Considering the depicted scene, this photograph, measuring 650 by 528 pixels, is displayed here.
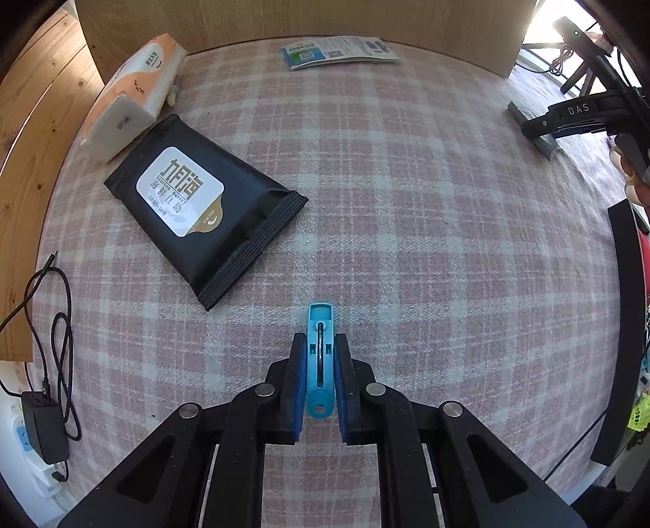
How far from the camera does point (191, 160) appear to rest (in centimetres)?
13.2

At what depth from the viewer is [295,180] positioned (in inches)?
5.13

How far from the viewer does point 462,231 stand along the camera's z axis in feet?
0.410

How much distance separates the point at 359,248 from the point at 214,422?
10.0 centimetres

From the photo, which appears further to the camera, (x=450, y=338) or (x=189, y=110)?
(x=189, y=110)

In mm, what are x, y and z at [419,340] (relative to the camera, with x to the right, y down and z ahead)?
(49, 34, 115)

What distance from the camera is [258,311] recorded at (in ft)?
0.391

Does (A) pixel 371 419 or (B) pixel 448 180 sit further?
(B) pixel 448 180

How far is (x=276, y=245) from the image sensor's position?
0.410 feet

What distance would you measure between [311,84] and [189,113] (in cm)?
9.6

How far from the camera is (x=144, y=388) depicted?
10.9cm

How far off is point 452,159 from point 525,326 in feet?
0.386

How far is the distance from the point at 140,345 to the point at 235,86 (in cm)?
19.6

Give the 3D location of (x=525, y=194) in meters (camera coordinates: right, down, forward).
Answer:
(0.152, -0.058, 0.133)

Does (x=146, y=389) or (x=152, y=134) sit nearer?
(x=146, y=389)

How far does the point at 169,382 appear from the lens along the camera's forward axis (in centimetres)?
11.1

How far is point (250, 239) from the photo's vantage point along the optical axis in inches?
4.86

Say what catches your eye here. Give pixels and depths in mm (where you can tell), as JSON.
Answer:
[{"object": "black wipes pack", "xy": [202, 212], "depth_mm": 125}, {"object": "desk", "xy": [425, 195], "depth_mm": 129}, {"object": "blue utility knife", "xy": [319, 358], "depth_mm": 106}, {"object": "tissue pack", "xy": [130, 87]}, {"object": "pink plaid cloth", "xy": [406, 202], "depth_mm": 128}]
